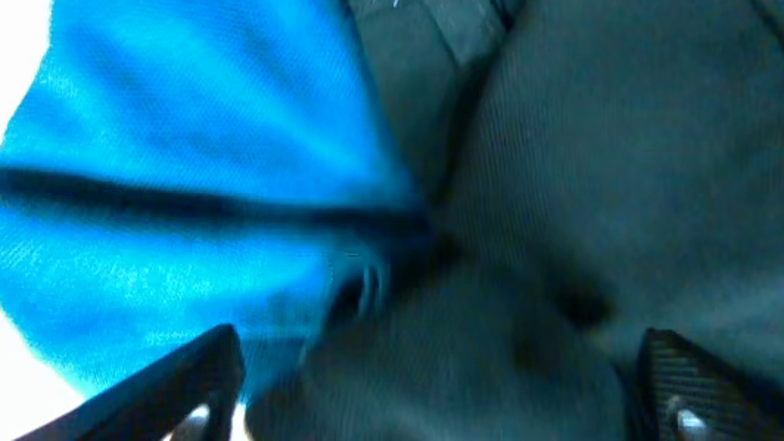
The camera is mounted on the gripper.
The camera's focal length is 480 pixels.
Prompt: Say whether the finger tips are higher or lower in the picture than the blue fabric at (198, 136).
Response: In the picture, the finger tips appear lower than the blue fabric at (198, 136).

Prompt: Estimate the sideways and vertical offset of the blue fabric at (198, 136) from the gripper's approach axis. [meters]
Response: Move 0.06 m left and 0.03 m up.

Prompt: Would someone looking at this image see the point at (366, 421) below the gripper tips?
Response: Yes.

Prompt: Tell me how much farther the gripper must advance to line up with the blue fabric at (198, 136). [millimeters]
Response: 30 mm along the approach axis.

